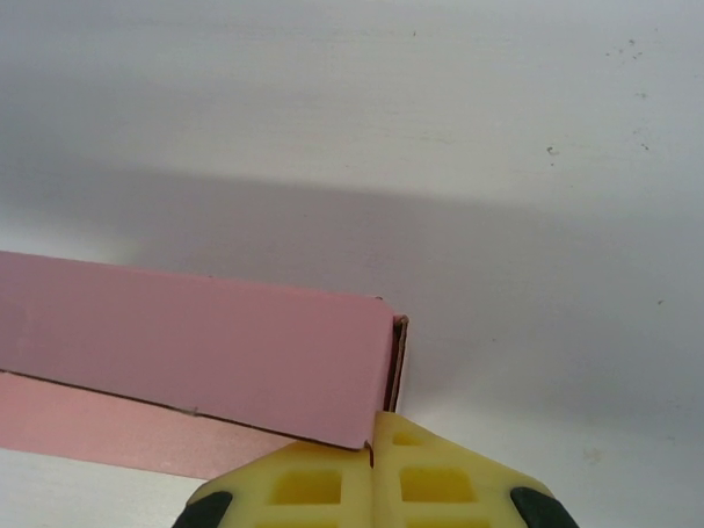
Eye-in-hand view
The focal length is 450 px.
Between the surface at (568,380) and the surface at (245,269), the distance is 14.9 centimetres.
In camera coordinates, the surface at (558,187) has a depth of 20.4 centimetres.
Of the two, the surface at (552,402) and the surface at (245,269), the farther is the surface at (245,269).
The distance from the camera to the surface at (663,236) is 19.2 centimetres.
